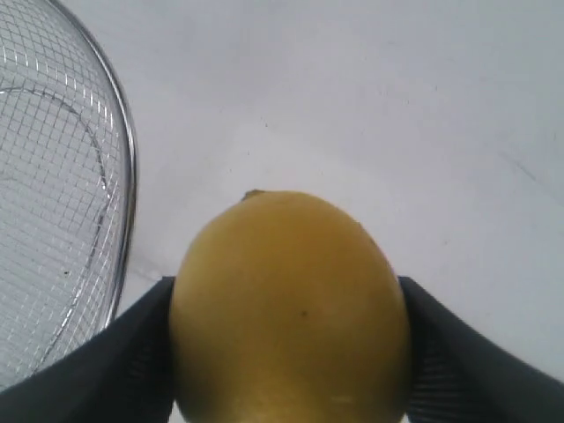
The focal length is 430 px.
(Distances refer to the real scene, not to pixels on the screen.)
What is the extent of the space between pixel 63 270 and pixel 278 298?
0.219 m

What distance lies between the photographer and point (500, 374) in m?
0.072

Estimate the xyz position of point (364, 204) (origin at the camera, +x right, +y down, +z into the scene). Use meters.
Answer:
(0.048, 0.007, 0.246)

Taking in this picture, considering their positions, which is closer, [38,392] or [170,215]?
[38,392]

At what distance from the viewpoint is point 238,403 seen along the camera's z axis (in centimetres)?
8.1

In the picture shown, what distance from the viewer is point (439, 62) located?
24.1cm

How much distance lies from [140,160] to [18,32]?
103 millimetres

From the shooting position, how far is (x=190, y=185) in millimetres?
257

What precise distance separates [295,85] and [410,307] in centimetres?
17.8

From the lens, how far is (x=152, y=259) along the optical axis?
0.259 meters

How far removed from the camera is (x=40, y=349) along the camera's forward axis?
26.3 centimetres

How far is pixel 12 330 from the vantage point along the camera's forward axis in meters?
0.266

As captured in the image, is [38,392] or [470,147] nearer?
[38,392]

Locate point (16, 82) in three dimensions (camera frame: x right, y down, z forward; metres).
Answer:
(-0.157, -0.065, 0.261)

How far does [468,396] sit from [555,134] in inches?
8.29

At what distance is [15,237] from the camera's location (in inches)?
10.44
